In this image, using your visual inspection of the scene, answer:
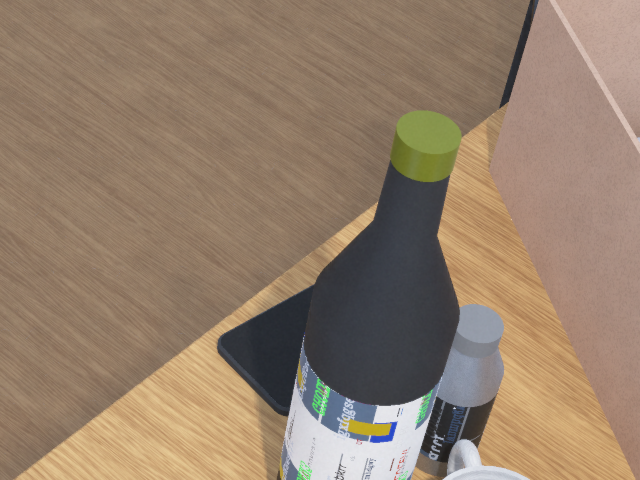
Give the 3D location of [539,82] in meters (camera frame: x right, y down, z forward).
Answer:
(0.154, -0.110, 0.985)

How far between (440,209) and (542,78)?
350 millimetres

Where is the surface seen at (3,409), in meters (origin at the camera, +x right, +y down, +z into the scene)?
(-0.455, 0.244, 2.024)

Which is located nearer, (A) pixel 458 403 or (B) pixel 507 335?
(A) pixel 458 403

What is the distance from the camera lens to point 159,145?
247.1cm

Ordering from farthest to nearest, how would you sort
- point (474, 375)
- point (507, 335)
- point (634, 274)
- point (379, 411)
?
1. point (507, 335)
2. point (634, 274)
3. point (474, 375)
4. point (379, 411)

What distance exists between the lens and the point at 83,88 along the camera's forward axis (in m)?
2.552

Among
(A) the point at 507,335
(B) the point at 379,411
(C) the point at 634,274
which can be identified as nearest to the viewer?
(B) the point at 379,411

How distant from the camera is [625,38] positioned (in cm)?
101.6

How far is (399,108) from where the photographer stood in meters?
2.634

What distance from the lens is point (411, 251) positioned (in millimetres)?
667

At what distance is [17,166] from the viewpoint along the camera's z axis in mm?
2385

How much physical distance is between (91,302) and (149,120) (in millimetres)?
451

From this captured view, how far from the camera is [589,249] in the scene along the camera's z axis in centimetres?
93.0

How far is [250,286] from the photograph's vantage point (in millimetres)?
2261

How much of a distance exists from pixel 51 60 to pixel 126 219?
435 millimetres

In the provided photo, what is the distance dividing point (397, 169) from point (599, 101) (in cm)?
30.3

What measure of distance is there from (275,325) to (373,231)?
0.890 ft

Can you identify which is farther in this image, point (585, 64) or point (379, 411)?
point (585, 64)

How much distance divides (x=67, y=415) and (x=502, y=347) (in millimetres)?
1194

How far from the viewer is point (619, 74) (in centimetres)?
104.1

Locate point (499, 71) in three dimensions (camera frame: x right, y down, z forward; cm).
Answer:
(35.2, -33.0, 275.8)
